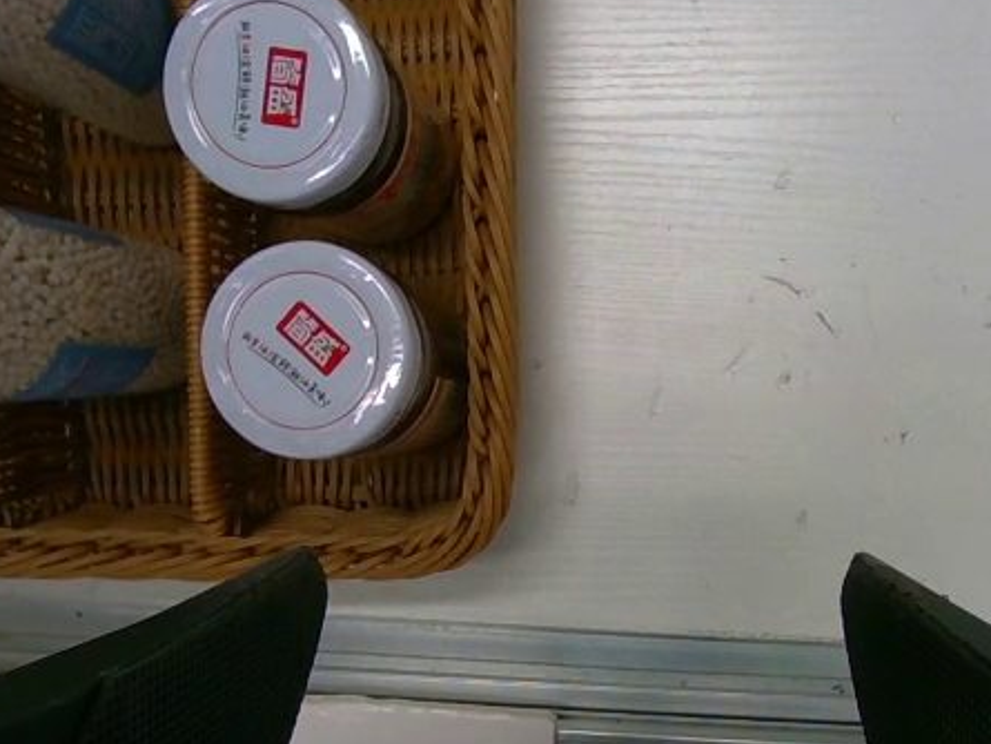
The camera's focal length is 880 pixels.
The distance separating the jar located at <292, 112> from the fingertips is 17 centimetres.
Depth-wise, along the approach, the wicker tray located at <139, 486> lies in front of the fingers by 14 centimetres.
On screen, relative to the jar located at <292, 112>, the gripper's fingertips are lower.
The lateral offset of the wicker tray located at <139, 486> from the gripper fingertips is 19 centimetres left.
